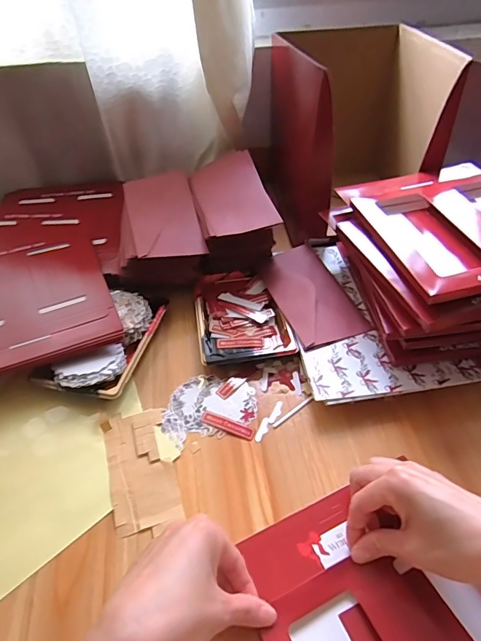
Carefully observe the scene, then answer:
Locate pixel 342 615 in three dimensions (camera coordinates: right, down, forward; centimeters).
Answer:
(7.8, 22.7, 32.9)

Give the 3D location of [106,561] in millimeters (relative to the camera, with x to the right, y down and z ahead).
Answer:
(-114, 205, 363)

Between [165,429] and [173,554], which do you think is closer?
[173,554]

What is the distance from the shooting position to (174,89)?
0.66m

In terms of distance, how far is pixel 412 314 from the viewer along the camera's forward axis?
16.39 inches

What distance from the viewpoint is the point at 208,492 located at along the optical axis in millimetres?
401

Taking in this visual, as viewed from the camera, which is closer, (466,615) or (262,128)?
(466,615)

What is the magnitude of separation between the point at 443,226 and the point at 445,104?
7.08 inches

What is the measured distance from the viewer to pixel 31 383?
18.68 inches

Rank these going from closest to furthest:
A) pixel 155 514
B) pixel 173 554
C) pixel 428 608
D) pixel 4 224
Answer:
pixel 173 554 < pixel 428 608 < pixel 155 514 < pixel 4 224

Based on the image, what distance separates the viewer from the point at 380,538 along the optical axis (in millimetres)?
336

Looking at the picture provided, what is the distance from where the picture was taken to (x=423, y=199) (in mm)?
508

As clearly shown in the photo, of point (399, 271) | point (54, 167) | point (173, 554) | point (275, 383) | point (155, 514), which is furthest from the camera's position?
point (54, 167)

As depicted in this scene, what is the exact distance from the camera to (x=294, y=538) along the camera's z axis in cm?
37.2

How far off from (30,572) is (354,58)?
31.88 inches

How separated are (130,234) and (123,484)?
31.6cm

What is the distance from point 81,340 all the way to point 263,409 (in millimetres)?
229

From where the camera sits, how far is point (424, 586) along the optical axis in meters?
0.34

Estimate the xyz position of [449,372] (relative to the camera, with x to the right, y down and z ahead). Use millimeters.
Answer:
(225, 56, 461)

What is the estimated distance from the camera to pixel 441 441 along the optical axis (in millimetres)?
434

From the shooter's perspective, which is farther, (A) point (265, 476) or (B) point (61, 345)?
(B) point (61, 345)

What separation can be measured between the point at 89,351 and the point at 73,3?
0.47 m

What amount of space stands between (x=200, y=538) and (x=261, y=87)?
703mm
